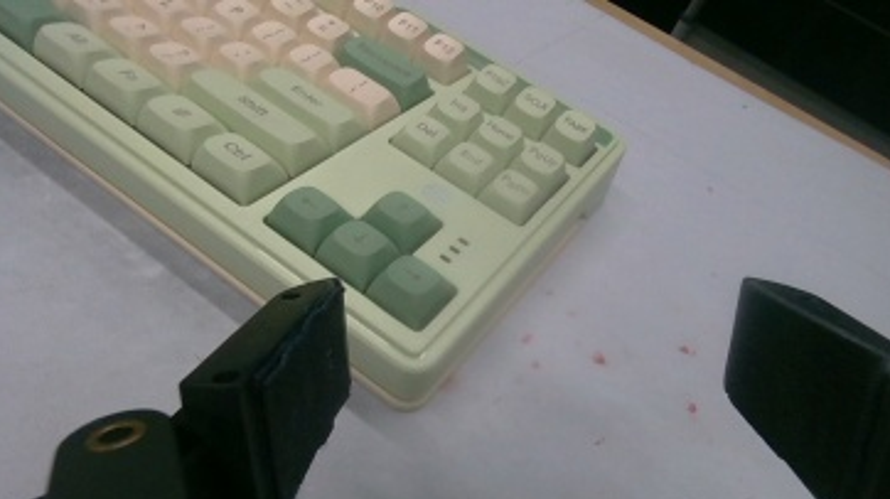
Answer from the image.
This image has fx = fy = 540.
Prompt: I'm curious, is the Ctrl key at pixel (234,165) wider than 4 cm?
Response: No.

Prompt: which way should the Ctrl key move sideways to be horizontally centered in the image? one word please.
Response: Right.

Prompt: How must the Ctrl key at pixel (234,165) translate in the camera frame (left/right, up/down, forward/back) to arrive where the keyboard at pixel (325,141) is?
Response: 1.9 cm right, 1.4 cm up and 2.3 cm forward.

